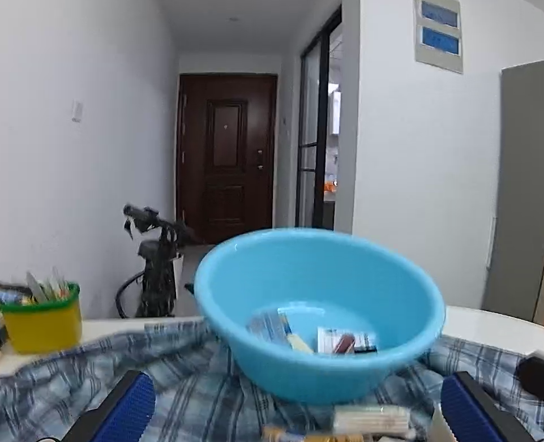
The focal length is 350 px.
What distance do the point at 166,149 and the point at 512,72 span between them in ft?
10.256

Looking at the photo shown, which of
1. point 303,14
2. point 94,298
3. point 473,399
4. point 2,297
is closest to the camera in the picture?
point 473,399

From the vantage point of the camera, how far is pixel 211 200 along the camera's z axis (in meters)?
4.280

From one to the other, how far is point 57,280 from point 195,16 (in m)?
3.146

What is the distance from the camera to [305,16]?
2.795 metres

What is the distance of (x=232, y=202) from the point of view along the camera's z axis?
170.04 inches

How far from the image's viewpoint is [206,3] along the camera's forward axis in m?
2.547

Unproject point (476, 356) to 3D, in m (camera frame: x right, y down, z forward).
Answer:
(0.287, 0.182, 0.400)

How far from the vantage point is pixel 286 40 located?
3509 millimetres

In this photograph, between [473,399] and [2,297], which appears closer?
[473,399]

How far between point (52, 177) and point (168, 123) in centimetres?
266.4

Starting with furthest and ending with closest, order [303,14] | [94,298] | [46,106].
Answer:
[303,14], [94,298], [46,106]

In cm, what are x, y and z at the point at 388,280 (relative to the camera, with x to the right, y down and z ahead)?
(17.1, 8.6, 48.6)

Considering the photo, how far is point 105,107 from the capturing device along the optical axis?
5.172 feet

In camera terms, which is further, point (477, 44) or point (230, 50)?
point (230, 50)

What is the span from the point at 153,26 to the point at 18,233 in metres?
2.196

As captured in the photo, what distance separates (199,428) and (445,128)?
184.8 cm

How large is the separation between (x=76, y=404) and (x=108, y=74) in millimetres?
1700

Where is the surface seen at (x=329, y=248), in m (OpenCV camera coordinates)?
(0.090, 0.043, 0.540)

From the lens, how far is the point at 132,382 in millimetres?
91

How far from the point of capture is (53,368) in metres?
0.358

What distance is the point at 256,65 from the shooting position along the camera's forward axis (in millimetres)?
4046

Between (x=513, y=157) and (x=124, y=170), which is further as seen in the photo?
(x=124, y=170)
